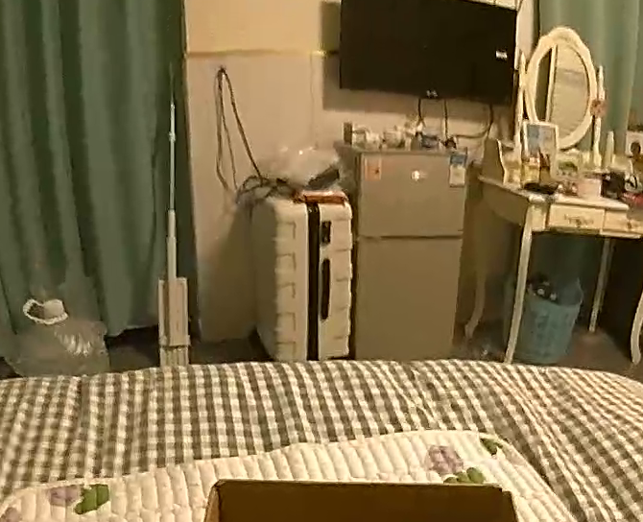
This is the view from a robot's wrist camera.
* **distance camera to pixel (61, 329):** 1.61 metres.
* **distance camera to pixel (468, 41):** 2.23 metres.
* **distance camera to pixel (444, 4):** 2.16 metres.
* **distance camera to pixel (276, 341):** 2.05 metres.
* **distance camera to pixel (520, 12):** 2.29 metres.
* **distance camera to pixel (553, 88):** 2.34 metres.
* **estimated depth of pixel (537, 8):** 2.30 metres.
